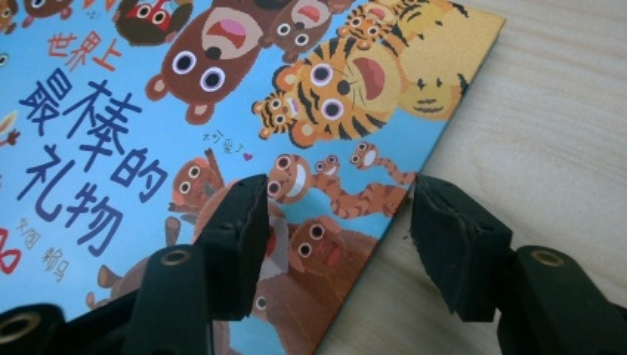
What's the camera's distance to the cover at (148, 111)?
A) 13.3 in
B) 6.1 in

B

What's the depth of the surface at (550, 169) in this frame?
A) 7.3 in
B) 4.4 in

B

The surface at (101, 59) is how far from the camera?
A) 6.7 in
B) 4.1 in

A

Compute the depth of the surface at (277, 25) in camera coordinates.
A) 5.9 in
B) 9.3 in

A

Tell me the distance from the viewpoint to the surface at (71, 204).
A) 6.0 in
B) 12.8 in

A

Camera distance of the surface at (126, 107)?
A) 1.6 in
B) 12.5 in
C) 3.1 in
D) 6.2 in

D

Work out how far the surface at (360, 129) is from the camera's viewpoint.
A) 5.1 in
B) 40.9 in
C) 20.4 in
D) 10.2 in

A

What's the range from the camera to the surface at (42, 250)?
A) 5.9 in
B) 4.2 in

A

